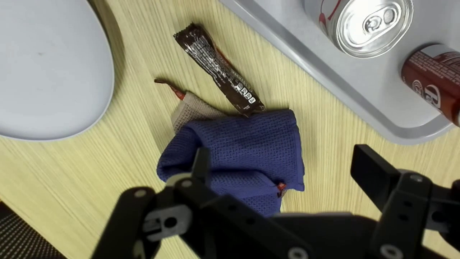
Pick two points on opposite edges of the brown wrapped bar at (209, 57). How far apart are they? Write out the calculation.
Actual size: about 12.8 cm
Opposite edges: (185, 28), (255, 112)
Apparent size = sqrt((255 - 185)^2 + (112 - 28)^2) = 109 px
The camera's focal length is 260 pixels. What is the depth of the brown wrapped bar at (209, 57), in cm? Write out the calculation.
Depth = focal length * actual size / apparent size = 260 * 12.8 / 109 = 30.5 cm
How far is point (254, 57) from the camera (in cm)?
31.6
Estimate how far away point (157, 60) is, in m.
0.321
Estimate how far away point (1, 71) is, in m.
0.327
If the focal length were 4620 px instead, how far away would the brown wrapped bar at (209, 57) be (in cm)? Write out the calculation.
Depth = focal length * actual size / apparent size = 4620 * 12.8 / 109 = 542.5 cm
